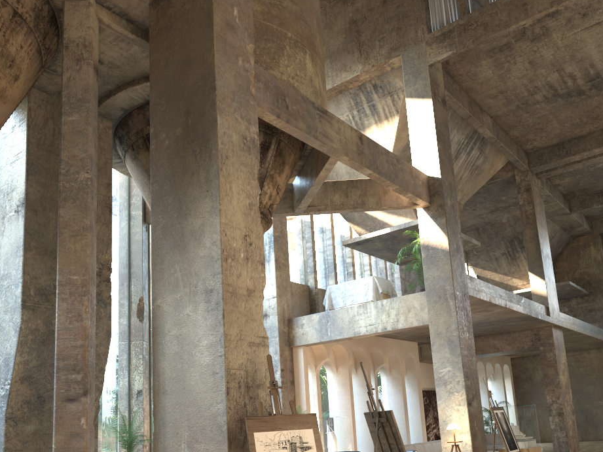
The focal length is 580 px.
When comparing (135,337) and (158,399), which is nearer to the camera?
(158,399)

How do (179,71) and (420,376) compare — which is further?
(420,376)

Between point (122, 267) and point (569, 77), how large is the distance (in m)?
30.2

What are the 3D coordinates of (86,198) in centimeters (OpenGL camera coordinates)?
(-229, 28, -622)

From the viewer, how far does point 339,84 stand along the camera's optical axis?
14.4 metres

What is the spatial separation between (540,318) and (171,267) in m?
12.5

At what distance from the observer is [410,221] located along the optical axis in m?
15.2

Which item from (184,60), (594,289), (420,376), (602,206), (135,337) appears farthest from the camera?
(594,289)

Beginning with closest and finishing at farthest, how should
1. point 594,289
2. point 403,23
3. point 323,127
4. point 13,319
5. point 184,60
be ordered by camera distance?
point 184,60 → point 13,319 → point 323,127 → point 403,23 → point 594,289

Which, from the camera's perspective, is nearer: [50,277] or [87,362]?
[87,362]

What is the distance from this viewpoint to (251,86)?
261 inches

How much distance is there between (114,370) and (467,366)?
37470 mm

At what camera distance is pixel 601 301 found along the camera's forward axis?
2445 cm

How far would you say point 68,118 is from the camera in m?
6.51

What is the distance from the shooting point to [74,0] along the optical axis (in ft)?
23.0

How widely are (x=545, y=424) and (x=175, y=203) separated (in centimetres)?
2375

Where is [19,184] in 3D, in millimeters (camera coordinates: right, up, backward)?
(-3885, 556, -8099)

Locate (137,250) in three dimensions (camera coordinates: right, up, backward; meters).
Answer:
(-3.31, -0.51, -11.62)

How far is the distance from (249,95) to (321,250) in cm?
4899

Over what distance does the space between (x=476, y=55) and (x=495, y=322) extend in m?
6.81

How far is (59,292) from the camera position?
585 cm

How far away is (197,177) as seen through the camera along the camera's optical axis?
6.02 metres

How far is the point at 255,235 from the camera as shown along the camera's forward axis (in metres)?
6.00
